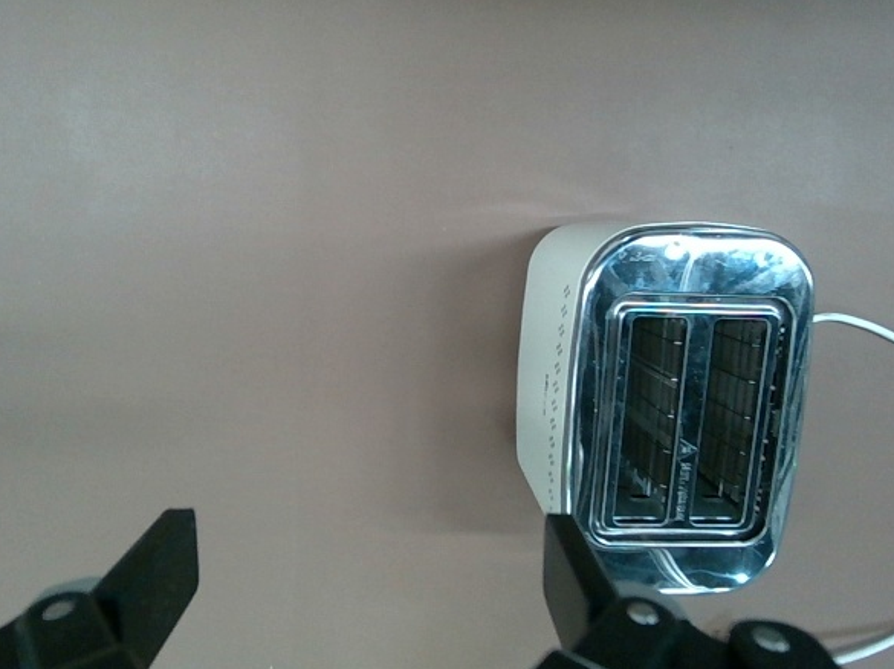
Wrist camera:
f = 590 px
> How far should the end effector advance along its axis to be level with the boxy cream-white toaster at (552, 399), in cm? Round it. Answer in a sentence.
The approach depth from the fingertips to the boxy cream-white toaster at (552, 399) is about 25 centimeters.
> How far across, left or right, is the boxy cream-white toaster at (552, 399) from the jaws, in cm? Round it. Answer in a sentence.
In the left-right direction, the boxy cream-white toaster at (552, 399) is displaced from the claw by 11 centimeters to the right.
